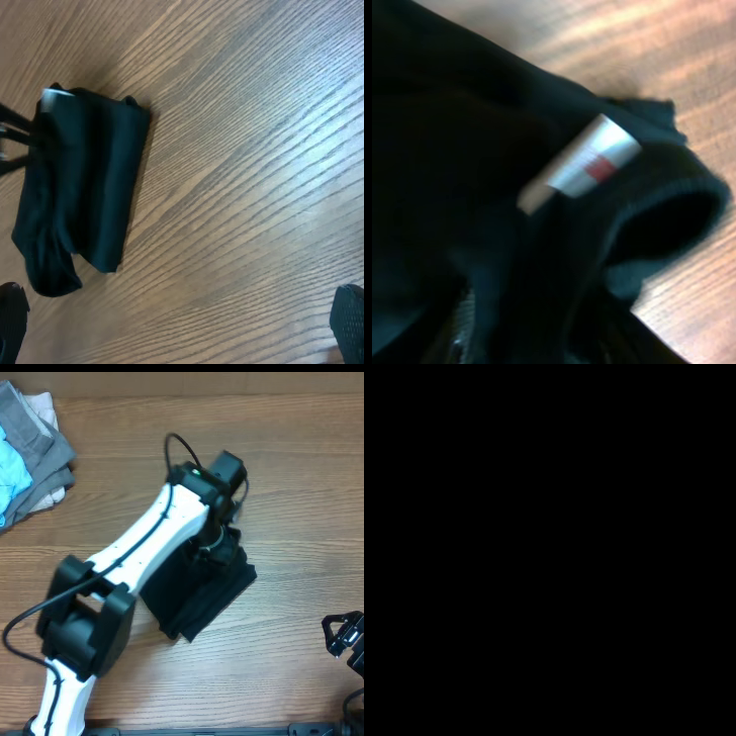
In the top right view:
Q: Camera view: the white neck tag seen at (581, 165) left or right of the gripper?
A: right
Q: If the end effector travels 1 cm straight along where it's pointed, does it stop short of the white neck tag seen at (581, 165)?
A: yes
